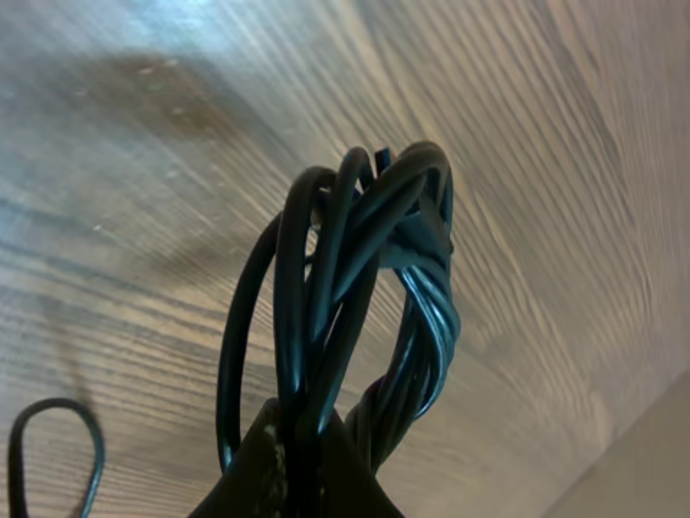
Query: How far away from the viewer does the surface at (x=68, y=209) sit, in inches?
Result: 7.6
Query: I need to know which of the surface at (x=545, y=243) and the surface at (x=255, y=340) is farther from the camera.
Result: surface at (x=545, y=243)
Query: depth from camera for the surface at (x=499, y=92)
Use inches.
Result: 11.6
